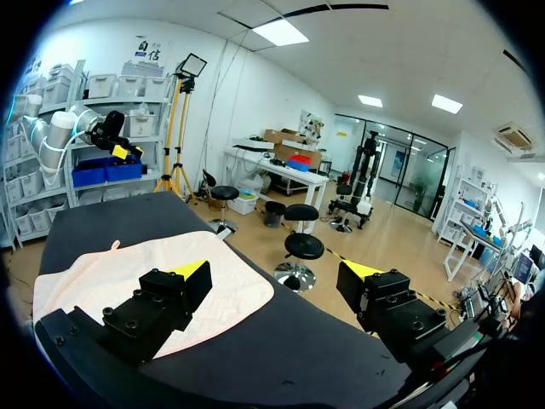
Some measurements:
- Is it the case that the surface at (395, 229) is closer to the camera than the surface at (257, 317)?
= No.
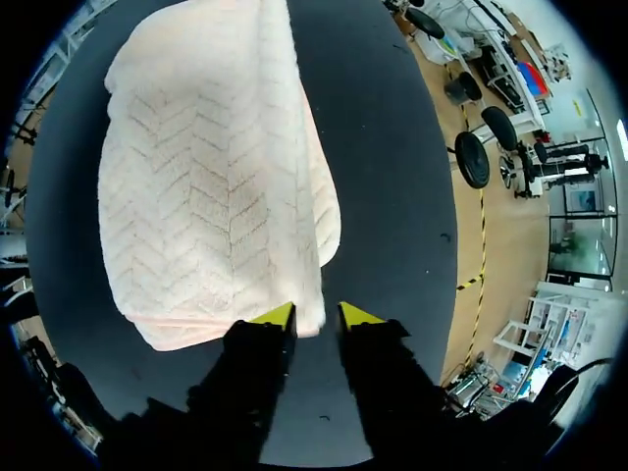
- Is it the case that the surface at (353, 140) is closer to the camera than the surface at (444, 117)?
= Yes.
